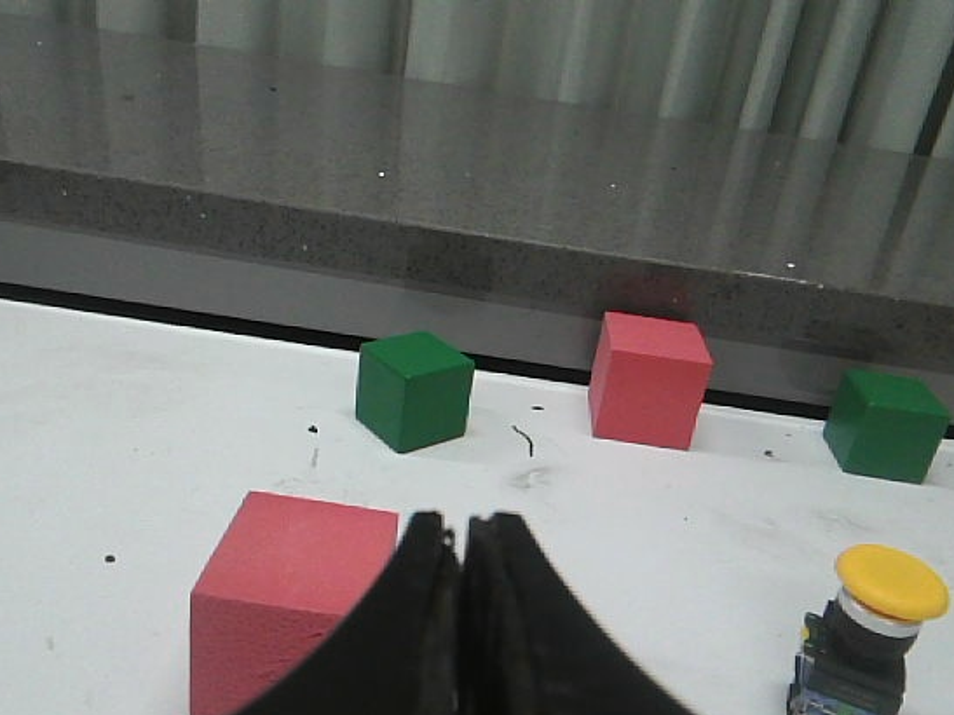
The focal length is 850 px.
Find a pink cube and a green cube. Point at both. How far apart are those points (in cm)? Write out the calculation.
Pink cube: at (288, 600), depth: about 27.4 cm
Green cube: at (414, 391), depth: about 46.2 cm
Gap in the image plane: about 7.0 cm
Depth gap = 46.2 - 27.4 = 18.8 cm
Straight-line distance = sqrt(gap in the image plane^2 + depth gap^2) = sqrt(7.0^2 + 18.8^2) = 20.1 cm
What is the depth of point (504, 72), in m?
1.149
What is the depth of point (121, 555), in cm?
37.3
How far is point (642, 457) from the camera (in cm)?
51.0
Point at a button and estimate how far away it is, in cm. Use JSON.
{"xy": [865, 654], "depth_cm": 31.0}
